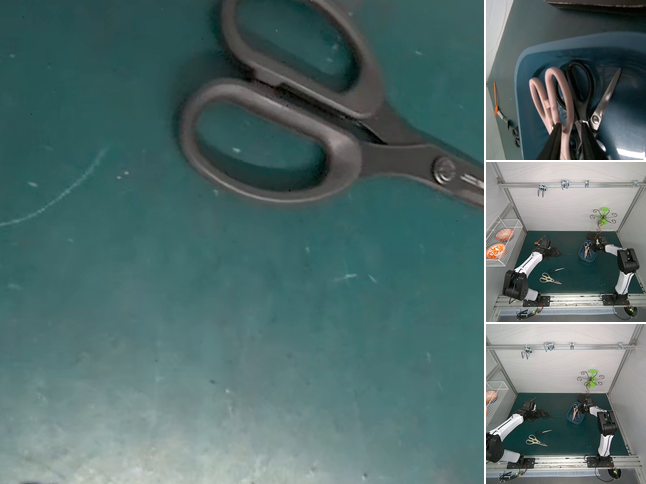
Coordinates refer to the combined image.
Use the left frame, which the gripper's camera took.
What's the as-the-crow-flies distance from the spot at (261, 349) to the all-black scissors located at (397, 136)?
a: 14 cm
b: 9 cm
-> b
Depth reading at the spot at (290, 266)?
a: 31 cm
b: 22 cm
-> b
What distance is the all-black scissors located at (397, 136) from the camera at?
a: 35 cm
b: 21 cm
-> b
